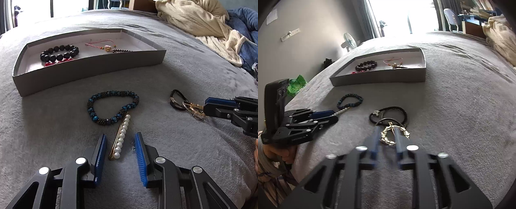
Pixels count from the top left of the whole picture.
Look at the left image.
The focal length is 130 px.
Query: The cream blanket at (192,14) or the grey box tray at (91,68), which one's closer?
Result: the grey box tray
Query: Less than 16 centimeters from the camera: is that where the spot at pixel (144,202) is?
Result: yes
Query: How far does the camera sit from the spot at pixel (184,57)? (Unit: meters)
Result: 0.333 meters
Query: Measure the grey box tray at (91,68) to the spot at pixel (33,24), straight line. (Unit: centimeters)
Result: 85.1 centimeters
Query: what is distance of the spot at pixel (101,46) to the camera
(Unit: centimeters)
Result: 29.0 centimeters
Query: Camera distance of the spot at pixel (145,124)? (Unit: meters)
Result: 0.138 meters
